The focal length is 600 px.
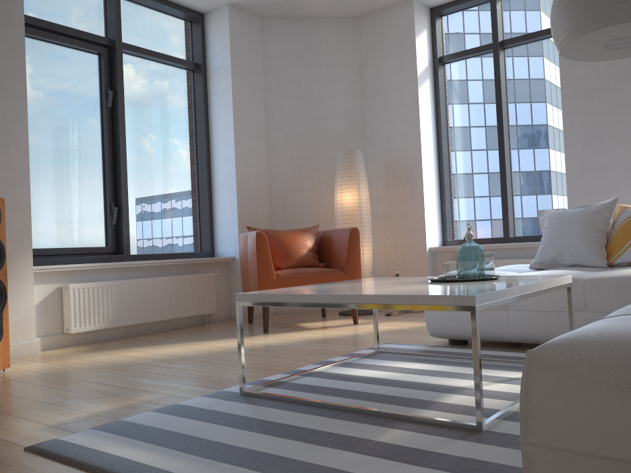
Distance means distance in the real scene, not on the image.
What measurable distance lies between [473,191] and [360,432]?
4.30 m

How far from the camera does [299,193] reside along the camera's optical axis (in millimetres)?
6013

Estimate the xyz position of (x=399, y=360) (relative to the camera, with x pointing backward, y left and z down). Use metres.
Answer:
(-3.17, -0.45, 0.66)

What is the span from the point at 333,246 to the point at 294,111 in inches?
66.6

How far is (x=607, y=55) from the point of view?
280 cm

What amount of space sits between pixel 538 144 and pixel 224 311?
3.29 metres

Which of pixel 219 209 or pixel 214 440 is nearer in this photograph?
pixel 214 440

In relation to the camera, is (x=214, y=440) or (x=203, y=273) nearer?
(x=214, y=440)

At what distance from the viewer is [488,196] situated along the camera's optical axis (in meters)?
5.78

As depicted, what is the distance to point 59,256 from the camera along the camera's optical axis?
469 centimetres

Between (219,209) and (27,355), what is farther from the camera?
(219,209)

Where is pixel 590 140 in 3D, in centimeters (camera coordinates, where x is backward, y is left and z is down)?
(-476, -220, -77)

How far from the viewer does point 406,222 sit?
5.81m

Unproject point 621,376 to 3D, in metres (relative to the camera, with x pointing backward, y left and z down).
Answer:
(-1.02, -0.52, 0.24)

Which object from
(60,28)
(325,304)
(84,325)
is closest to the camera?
(325,304)

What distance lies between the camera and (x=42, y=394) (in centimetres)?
282

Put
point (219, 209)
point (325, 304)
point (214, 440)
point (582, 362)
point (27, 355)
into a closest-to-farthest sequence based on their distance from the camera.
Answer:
point (582, 362), point (214, 440), point (325, 304), point (27, 355), point (219, 209)

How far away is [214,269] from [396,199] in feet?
6.22

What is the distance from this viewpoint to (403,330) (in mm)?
4387

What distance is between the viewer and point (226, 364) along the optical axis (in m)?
3.35

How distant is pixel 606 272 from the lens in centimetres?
313

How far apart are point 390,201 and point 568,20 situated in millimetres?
3444

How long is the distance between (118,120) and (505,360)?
371 centimetres
